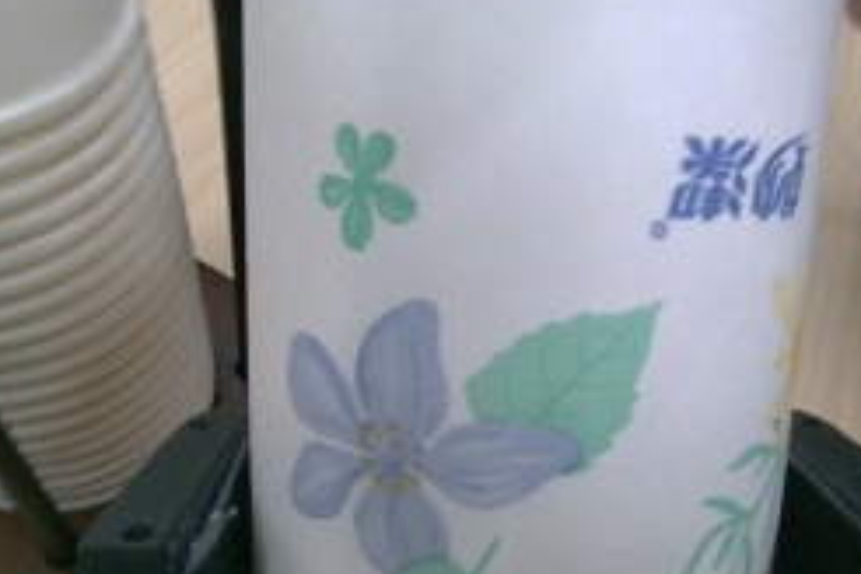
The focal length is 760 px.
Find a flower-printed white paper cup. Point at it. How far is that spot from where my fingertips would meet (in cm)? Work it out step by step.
Where the fingertips would meet: at (488, 453), depth ≈ 11.4 cm
Flower-printed white paper cup: at (523, 418), depth ≈ 5.4 cm
Forward = object depth − fingertip depth = 5.4 − 11.4 = -6.0 cm
Right of the fingertips ≈ -0.3 cm
Down from the fingertips ≈ -0.6 cm
Distance = √(forward² + right² + down²) = √((-6.0)² + (-0.3)² + (-0.6)²) = 6.0 cm
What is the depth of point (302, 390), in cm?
6.1
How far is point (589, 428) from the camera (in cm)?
5.4
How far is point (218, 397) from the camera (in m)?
0.201
